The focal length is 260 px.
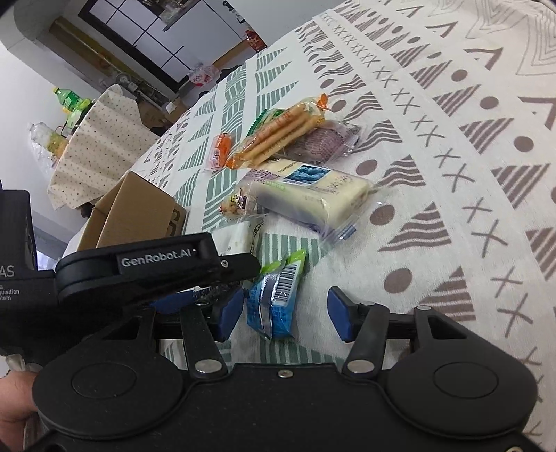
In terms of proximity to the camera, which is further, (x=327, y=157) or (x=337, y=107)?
(x=337, y=107)

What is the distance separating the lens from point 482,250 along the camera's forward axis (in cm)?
11.1

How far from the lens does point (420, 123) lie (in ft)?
0.563

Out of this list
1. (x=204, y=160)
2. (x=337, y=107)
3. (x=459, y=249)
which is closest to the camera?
(x=459, y=249)

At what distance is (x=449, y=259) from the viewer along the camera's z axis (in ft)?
0.400

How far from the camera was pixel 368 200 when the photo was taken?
0.563 feet

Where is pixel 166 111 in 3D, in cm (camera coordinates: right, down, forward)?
(-101.6, -99.8, 189.9)

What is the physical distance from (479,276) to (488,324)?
26 mm

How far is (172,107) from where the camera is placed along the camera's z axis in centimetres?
185.7

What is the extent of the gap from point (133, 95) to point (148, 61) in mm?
525

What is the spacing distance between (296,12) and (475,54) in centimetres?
133.3

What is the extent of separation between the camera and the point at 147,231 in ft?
0.856

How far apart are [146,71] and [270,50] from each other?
124.55 inches

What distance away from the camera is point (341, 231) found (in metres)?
0.161

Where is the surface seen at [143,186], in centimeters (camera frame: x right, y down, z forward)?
(-16.6, -4.9, 26.8)

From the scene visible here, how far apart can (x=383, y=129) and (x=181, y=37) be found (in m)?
2.764

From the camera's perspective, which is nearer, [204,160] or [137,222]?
[137,222]

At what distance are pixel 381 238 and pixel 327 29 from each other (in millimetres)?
385

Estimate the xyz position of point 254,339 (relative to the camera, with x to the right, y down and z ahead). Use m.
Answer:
(-0.022, 0.080, 0.174)

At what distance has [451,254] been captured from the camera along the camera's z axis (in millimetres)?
122

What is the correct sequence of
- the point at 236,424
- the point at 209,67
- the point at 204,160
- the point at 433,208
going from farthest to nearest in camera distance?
the point at 209,67
the point at 204,160
the point at 433,208
the point at 236,424

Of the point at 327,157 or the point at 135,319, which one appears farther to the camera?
the point at 327,157

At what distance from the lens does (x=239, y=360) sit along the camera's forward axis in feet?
0.570
